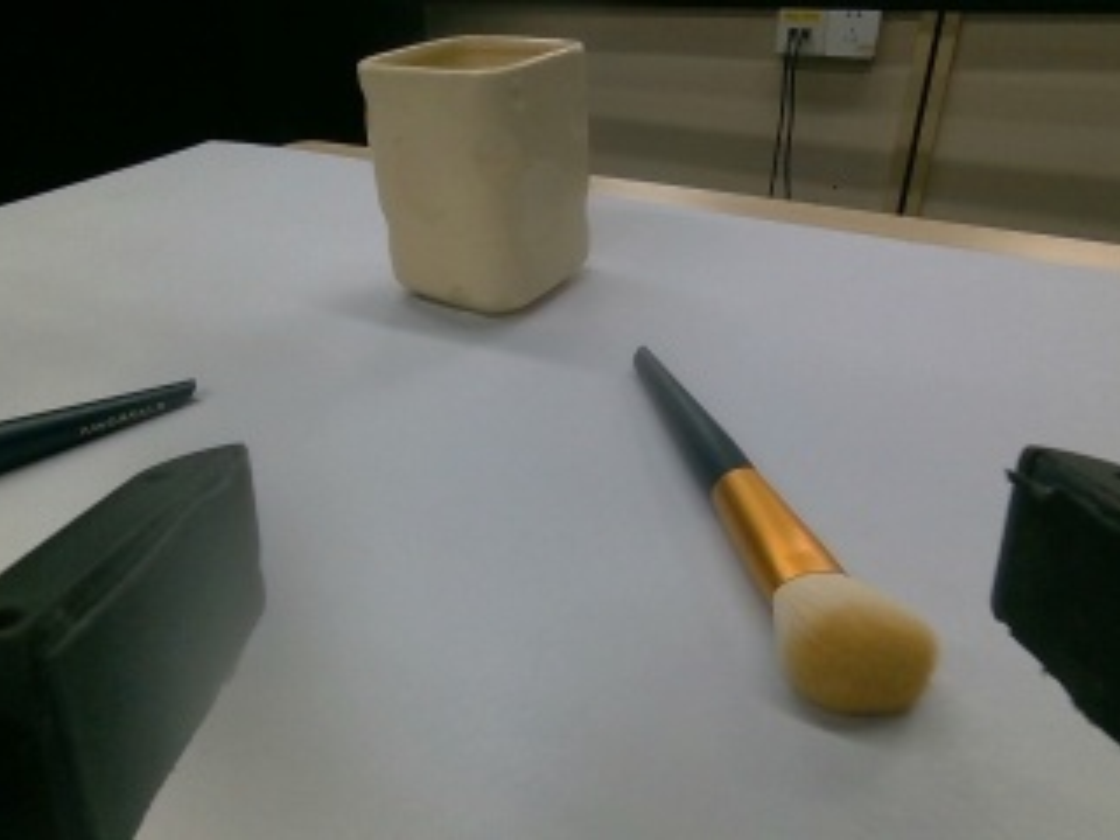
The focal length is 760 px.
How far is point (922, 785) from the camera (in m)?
0.16
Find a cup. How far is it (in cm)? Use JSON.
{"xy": [481, 166], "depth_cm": 31.2}
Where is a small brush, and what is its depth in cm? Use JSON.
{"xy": [761, 526], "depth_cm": 21.0}
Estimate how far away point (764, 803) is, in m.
0.16
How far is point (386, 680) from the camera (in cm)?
19.1
